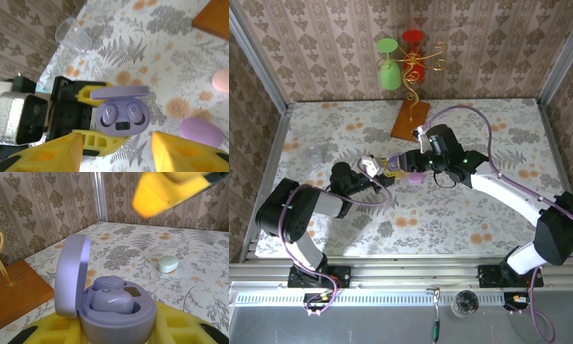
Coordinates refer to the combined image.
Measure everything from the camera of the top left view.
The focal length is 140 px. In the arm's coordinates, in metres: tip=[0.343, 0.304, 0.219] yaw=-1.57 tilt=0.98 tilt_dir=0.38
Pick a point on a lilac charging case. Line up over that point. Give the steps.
Lilac charging case: at (123, 115)
Spot straight below the gripper: (170, 146)
Gap right in the picture ≈ -0.016 m
Gap up in the picture ≈ 0.027 m
Picture right, in the arm's axes = (cos(yaw), sin(yaw)) = (cos(-1.57), sin(-1.57)) = (0.001, -1.000)
Picture up, in the arm's axes = (-sin(yaw), cos(yaw)) = (1.000, 0.001)
Move = gap right × picture right + gap up × picture up = -0.016 × (0.001, -1.000) + 0.027 × (1.000, 0.001) = (0.027, 0.016) m
Target = tip + move = (0.343, 0.304) + (0.027, 0.016) = (0.370, 0.320) m
Length of the move = √(0.027² + 0.016²) = 0.031 m
Lined up before moving (within 0.02 m)? 0.031 ≥ 0.02, so no
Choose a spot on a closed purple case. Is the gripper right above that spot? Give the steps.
Closed purple case: at (201, 131)
Spot straight below the gripper: (170, 146)
Gap right in the picture ≈ 0.054 m
Gap up in the picture ≈ 0.019 m
Picture right, in the arm's axes = (cos(yaw), sin(yaw)) = (cos(-1.57), sin(-1.57)) = (0.001, -1.000)
Picture up, in the arm's axes = (-sin(yaw), cos(yaw)) = (1.000, 0.001)
Move = gap right × picture right + gap up × picture up = 0.054 × (0.001, -1.000) + 0.019 × (1.000, 0.001) = (0.019, -0.054) m
Target = tip + move = (0.343, 0.304) + (0.019, -0.054) = (0.362, 0.250) m
Length of the move = √(0.019² + (-0.054)²) = 0.057 m
Lined up (within 0.02 m)? 0.057 ≥ 0.02, so no
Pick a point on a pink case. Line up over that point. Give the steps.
Pink case: at (221, 80)
Spot straight below the gripper: (170, 146)
Gap right in the picture ≈ 0.102 m
Gap up in the picture ≈ 0.096 m
Picture right, in the arm's axes = (cos(yaw), sin(yaw)) = (cos(-1.57), sin(-1.57)) = (0.001, -1.000)
Picture up, in the arm's axes = (-sin(yaw), cos(yaw)) = (1.000, 0.001)
Move = gap right × picture right + gap up × picture up = 0.102 × (0.001, -1.000) + 0.096 × (1.000, 0.001) = (0.096, -0.102) m
Target = tip + move = (0.343, 0.304) + (0.096, -0.102) = (0.439, 0.202) m
Length of the move = √(0.096² + (-0.102)²) = 0.140 m
Lined up before moving (within 0.02 m)? 0.140 ≥ 0.02, so no
